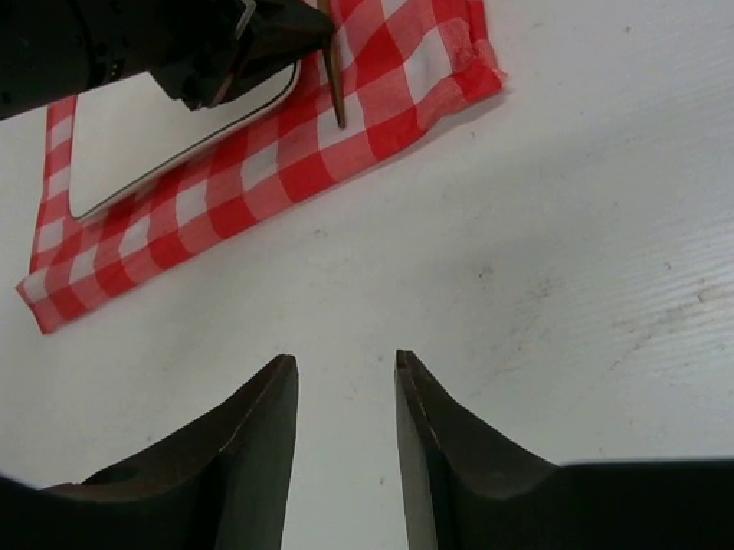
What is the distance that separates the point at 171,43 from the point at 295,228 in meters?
0.129

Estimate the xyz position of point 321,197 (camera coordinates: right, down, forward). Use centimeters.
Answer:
(-2.8, -4.8, 36.0)

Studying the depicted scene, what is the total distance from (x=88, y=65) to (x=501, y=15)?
8.48 inches

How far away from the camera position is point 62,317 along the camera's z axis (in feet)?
1.587

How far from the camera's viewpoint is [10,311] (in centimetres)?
56.0

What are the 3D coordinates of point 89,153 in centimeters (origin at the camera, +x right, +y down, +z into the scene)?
(-23.3, -10.2, 47.9)

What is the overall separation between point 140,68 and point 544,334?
0.232m

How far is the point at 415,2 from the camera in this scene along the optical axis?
0.314 meters

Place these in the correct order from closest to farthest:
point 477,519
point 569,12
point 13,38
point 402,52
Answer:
1. point 477,519
2. point 13,38
3. point 569,12
4. point 402,52

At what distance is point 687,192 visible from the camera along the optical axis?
0.243m

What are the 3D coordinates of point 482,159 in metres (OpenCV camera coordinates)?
(0.061, -0.061, 0.302)

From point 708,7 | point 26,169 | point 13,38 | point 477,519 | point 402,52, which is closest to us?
point 477,519

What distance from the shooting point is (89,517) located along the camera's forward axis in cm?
4.2

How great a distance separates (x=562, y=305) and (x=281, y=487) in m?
0.181

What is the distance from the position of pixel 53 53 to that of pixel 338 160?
15.6 centimetres

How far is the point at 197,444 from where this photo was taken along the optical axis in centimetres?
8.6

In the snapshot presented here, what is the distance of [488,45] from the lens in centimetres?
30.7

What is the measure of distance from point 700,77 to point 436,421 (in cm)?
23.6

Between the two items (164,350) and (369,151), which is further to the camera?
(164,350)

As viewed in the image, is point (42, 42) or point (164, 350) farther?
point (164, 350)

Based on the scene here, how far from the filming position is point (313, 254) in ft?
1.155

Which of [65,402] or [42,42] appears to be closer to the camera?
[42,42]

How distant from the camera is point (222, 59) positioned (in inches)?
11.55
